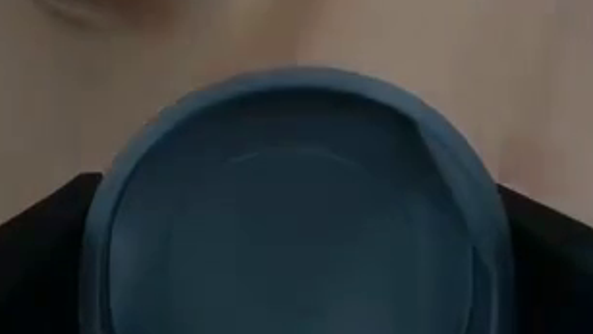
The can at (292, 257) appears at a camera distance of 10 cm.
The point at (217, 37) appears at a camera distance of 32 cm.
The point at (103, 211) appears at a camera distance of 9 cm.
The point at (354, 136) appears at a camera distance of 10 cm.
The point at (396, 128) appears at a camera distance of 10 cm.
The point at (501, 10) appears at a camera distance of 33 cm.
